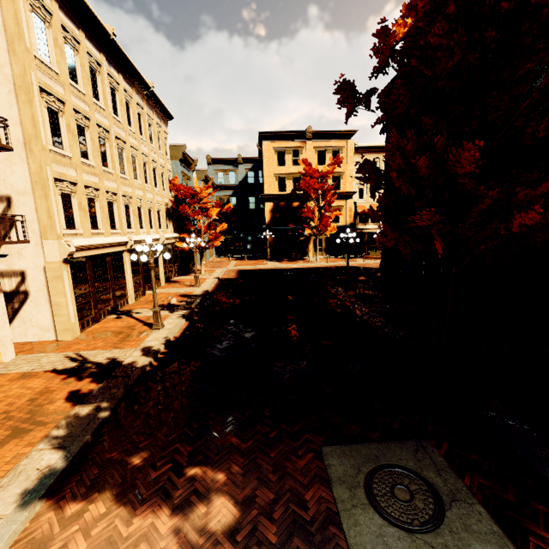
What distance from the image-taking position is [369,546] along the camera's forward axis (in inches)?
137

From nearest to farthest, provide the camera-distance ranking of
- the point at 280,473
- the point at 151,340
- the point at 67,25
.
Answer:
the point at 280,473 → the point at 151,340 → the point at 67,25

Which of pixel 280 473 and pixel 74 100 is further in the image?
pixel 74 100

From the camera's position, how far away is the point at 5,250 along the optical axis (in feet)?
32.4

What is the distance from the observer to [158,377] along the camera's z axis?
25.3 ft

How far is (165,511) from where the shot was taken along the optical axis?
13.2ft

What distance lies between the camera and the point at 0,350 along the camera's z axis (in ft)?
28.5

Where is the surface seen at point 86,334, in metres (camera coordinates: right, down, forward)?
(-7.55, 2.39, 11.00)

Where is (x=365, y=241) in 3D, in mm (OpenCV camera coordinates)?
(11888, -4297, 35719)

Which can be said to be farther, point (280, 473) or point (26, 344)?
point (26, 344)

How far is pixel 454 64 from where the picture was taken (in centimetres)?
594

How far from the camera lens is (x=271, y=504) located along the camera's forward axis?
4.06 m

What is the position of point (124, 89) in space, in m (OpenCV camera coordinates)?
(-8.55, -10.55, 15.67)

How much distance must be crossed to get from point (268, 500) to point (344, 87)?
9.94 metres

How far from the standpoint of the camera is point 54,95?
33.1ft

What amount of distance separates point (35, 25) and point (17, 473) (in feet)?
44.6

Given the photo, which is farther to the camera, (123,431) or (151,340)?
(151,340)

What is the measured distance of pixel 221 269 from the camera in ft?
89.6

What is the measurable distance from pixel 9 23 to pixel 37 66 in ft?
3.72

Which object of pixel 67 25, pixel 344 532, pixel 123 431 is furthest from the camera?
pixel 67 25

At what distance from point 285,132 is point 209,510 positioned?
34.5 metres

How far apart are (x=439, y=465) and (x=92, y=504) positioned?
556cm

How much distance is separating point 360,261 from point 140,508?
28766mm
